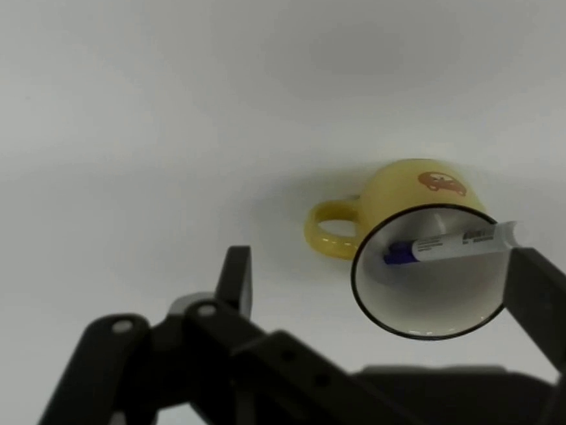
At what distance from the camera does the cup handle near (326,238) appear?
[A] 29.9 cm
[B] 12.4 cm
[C] 19.3 cm
A
Which has the larger depth value, pixel (121,190) or pixel (503,126)?
[A] pixel (503,126)
[B] pixel (121,190)
B
I need to know which is nearer the camera, the marker near (452,244) or pixel (29,205).
[A] pixel (29,205)
[B] the marker near (452,244)
B
does pixel (367,281) sit further than 70 cm away from the lens
[A] No
[B] Yes
A
